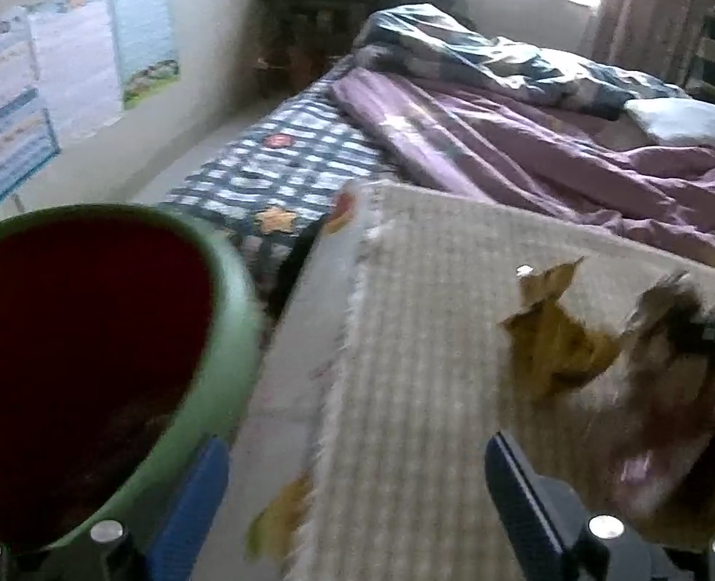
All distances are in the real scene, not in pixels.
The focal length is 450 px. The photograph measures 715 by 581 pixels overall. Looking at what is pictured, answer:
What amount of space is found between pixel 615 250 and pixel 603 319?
0.10 metres

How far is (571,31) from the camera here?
2198 millimetres

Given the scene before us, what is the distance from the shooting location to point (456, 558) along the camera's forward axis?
16.8 cm

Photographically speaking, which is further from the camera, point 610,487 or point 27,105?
point 27,105

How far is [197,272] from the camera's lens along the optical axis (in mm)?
231

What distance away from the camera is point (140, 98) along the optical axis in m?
1.66

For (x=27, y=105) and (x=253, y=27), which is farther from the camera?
(x=253, y=27)

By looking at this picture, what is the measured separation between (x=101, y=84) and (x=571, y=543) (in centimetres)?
190.0

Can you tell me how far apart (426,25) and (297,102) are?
69.7 cm

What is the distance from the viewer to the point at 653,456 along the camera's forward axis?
0.18 meters

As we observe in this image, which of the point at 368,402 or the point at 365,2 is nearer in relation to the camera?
the point at 368,402

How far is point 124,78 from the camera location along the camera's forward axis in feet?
4.98

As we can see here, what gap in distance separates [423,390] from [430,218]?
160 millimetres

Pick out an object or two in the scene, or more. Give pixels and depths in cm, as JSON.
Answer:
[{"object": "plaid sheet", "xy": [282, 165], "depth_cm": 104.4}, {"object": "purple quilt", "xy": [568, 150], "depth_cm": 104.7}]

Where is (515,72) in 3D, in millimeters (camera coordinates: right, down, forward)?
(579, -819, 1462)

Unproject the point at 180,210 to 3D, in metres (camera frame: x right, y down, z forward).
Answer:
(-0.362, -0.168, 0.869)

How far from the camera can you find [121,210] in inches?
9.93

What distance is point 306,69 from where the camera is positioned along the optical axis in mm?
2555
